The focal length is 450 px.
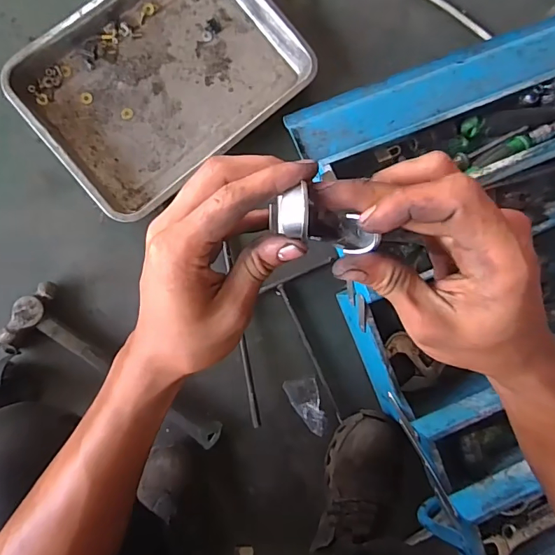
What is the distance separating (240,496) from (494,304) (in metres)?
0.584

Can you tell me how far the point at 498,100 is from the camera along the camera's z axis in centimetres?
57.4

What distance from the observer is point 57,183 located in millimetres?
657

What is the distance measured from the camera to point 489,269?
21.1 centimetres

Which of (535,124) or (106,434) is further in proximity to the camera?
(535,124)

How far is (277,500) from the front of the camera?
68.8cm

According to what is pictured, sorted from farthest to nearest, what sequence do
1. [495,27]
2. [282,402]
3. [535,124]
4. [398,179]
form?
[495,27] → [282,402] → [535,124] → [398,179]

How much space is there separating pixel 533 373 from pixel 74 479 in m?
0.274

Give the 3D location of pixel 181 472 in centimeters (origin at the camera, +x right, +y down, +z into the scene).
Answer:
(-13.5, 27.1, 61.9)

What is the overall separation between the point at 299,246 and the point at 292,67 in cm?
55.8

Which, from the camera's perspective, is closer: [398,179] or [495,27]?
[398,179]

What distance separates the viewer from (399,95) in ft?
2.009

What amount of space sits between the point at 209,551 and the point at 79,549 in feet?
1.466

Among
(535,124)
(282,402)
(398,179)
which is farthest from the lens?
(282,402)

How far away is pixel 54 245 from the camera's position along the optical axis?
0.649 metres

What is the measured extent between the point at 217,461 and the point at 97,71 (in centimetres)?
61.4

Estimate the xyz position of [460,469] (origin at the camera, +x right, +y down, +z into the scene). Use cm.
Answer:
(23.0, 24.4, 58.7)

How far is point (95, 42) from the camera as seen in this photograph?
2.164 ft

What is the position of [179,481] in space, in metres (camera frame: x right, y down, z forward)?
(-0.136, 0.281, 0.613)

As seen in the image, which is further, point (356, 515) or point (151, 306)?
point (356, 515)

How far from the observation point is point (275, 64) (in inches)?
27.76

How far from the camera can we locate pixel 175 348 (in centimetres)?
25.0

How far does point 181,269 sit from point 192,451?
492 millimetres
